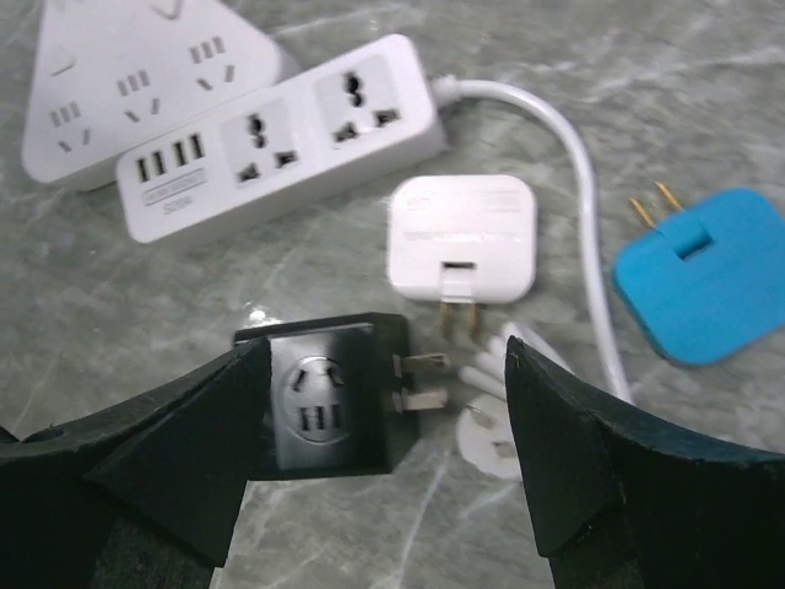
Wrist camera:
From the camera's view, the space between the white power strip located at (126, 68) and the black cube plug located at (341, 417) lies on which side of the black cube plug located at (341, 417), left or right? left
In photo terms, if a rope tied to the white power strip is pulled rightwards, does the white power strip move away from the centre or toward the centre? toward the centre
With a barrier placed midway between the black cube plug located at (341, 417) and the white plug located at (461, 232), which side of it in the image, right or left, would the arm reach to grab the white plug located at (461, 232)? right
If you faced the camera, which of your ears, left or right, would be nearer to the blue plug located at (702, 279)? left
If this photo were printed and then turned round through a half circle, which side would the blue plug located at (702, 279) be on, right or left? left
